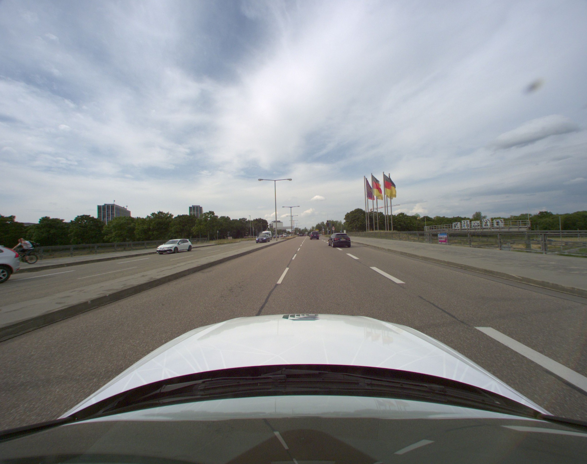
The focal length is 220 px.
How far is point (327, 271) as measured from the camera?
27.3 feet

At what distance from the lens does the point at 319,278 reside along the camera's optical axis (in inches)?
278

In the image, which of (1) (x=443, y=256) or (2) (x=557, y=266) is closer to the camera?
(2) (x=557, y=266)

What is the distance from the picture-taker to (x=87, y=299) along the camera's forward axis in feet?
14.5

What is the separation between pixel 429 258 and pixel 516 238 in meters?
4.57

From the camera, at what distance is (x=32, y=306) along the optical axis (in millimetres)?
4009

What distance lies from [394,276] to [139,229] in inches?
3503

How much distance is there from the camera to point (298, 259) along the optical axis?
12353 millimetres

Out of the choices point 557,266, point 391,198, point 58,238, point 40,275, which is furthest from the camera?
point 58,238

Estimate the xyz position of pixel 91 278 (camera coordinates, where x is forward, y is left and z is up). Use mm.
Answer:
(8757, 8218, -1877)

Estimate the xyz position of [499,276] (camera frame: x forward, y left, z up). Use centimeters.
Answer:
(688, -633, -141)

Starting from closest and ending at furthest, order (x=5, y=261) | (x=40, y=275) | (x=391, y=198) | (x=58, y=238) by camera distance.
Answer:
(x=5, y=261)
(x=40, y=275)
(x=391, y=198)
(x=58, y=238)

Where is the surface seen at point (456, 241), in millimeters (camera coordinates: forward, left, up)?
(15760, -11437, -787)

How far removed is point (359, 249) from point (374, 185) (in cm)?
5706

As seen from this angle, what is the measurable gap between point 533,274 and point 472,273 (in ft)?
4.75

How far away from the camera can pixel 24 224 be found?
76.1 m

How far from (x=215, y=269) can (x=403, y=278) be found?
7.14 m

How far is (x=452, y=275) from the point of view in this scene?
726 centimetres

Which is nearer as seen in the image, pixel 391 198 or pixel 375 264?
pixel 375 264

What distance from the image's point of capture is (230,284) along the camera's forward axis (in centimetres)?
632

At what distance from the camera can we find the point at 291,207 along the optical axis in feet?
235

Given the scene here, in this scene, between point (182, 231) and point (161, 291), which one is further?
point (182, 231)

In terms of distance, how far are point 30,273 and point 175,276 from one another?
8.94 meters
